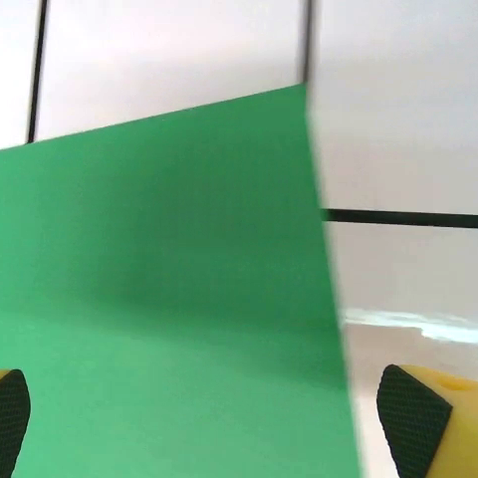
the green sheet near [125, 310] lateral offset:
Left: 2.6 cm
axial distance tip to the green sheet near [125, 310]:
4.4 cm
